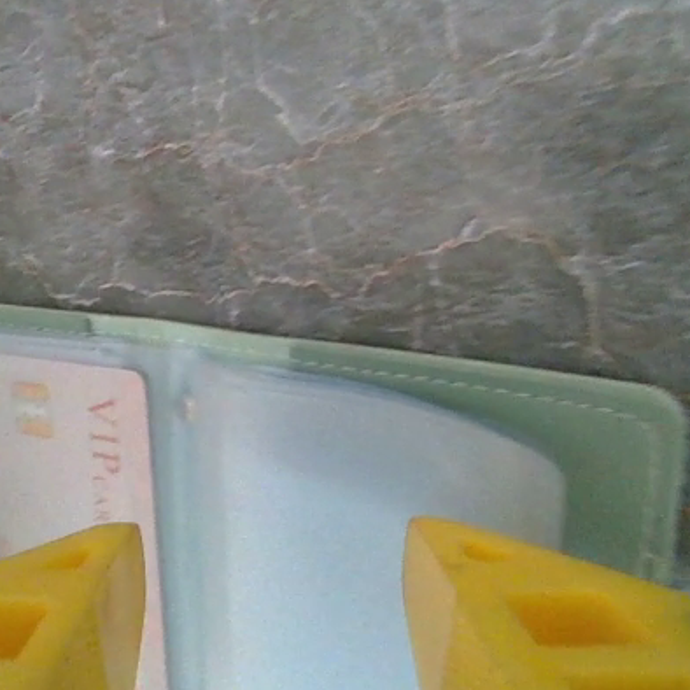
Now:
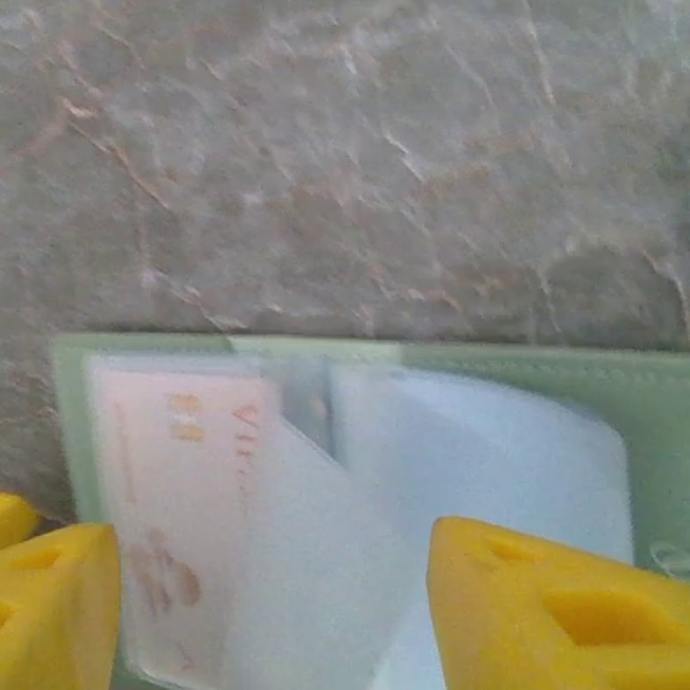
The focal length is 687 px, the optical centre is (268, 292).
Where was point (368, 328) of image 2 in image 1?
[232, 317]
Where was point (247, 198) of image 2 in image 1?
[95, 152]
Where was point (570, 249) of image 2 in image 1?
[466, 236]
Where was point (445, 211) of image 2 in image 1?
[325, 181]
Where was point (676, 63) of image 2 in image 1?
[604, 17]
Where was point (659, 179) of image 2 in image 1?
[573, 159]
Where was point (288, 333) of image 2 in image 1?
[140, 317]
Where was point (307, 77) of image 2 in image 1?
[168, 5]
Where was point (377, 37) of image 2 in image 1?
out of view
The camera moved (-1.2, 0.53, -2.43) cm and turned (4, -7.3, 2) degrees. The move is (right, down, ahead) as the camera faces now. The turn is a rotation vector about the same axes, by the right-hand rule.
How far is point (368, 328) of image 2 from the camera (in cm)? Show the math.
In image 1: (232, 317)
Lens distortion: small
With the camera's turn undone = (232, 317) rotated by (-4, 7.3, -2) degrees = (321, 365)
Disparity in x = 321 - 368 = -47 px
Pixels from centre = 321 - 268 = 53 px
Depth = (focal length * move right - pixels from centre * move ahead) / disparity = (687 * (-1.2) - 53 * (-2.43)) / (-47) = (-824.4 - (-128.79)) / (-47) = -695.61 / (-47) = 14.8 cm
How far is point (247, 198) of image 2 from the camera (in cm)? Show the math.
In image 1: (95, 152)
Lens distortion: small
With the camera's turn undone = (95, 152) rotated by (-4, 7.3, -2) degrees = (183, 208)
Disparity in x = 183 - 247 = -64 px
Pixels from centre = 183 - 268 = -85 px
Depth = (focal length * move right - pixels from centre * move ahead) / disparity = (687 * (-1.2) - (-85) * (-2.43)) / (-64) = (-824.4 - 206.55) / (-64) = -1030.95 / (-64) = 16.1 cm
